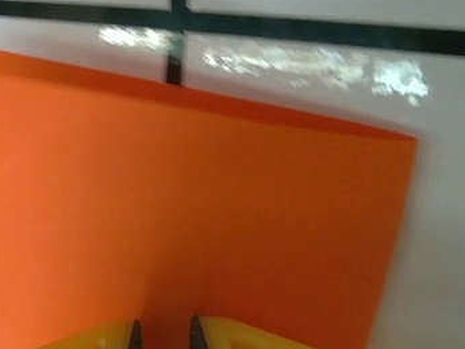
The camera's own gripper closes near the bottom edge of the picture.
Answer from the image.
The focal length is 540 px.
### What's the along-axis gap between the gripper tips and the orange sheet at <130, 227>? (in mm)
11 mm.

